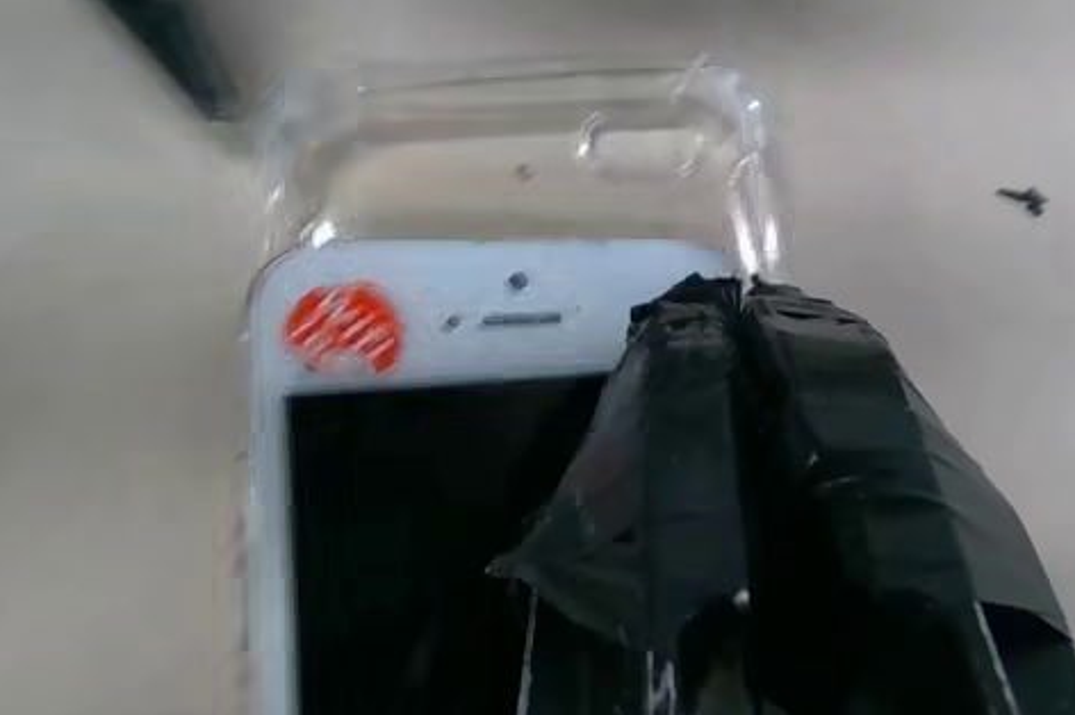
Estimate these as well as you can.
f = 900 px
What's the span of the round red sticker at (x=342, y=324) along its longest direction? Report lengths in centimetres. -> around 1.1 centimetres
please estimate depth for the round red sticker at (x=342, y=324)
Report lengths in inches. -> Estimated at 3.4 inches.
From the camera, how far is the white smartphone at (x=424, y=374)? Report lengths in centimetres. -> I'd say 8.9 centimetres.
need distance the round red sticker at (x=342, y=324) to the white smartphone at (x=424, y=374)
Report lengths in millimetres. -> Somewhere around 9 millimetres.
